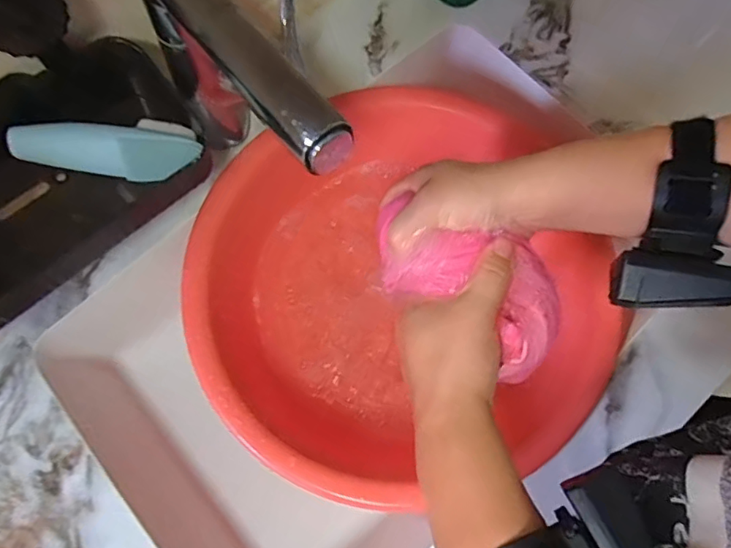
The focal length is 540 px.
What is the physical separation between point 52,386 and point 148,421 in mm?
107

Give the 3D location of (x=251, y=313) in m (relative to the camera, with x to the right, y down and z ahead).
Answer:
(-0.111, 0.038, 0.526)

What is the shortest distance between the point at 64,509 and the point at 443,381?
0.31 m

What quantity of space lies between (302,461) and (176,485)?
147 mm

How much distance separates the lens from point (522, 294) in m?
0.34

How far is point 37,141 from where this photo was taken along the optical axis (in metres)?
0.39

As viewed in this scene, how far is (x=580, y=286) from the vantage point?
452 millimetres

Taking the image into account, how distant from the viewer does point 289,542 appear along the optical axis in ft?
1.62

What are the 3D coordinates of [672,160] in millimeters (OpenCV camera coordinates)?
(170, -63, 301)

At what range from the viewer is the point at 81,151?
1.289 feet

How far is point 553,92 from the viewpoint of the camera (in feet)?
1.70

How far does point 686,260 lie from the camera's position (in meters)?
0.31

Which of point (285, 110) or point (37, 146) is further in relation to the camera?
point (37, 146)

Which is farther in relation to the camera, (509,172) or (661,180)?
(509,172)

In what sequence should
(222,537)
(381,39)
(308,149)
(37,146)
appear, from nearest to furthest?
(308,149) → (37,146) → (222,537) → (381,39)

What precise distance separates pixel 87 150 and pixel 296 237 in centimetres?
21.2

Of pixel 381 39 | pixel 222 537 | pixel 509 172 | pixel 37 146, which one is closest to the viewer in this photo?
pixel 509 172

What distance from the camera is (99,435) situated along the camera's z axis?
43.9 centimetres

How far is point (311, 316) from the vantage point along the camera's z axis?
0.53 metres

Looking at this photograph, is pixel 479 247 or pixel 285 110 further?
pixel 479 247

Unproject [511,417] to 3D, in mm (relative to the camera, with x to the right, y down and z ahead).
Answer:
(120, 118, 446)

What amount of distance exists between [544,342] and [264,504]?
318 mm

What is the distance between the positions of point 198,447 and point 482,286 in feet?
1.12
